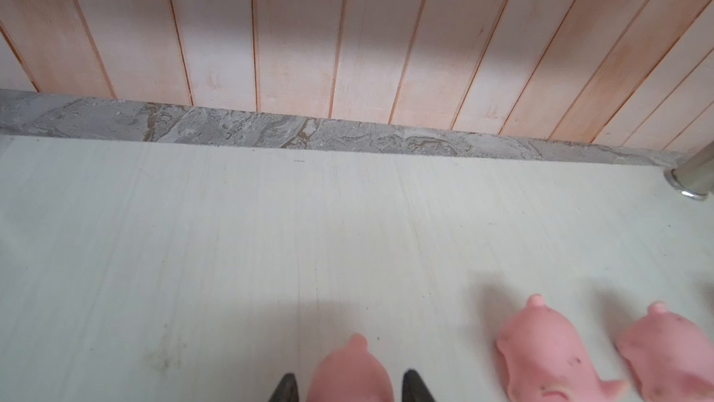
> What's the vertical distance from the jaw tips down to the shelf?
2.3 cm
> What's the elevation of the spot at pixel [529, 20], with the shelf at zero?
3.4 cm
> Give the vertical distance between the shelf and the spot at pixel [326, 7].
2.1 cm
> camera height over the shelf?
12.8 cm
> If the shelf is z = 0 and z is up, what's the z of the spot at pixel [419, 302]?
0.0 cm
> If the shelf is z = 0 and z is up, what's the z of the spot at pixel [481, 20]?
2.8 cm
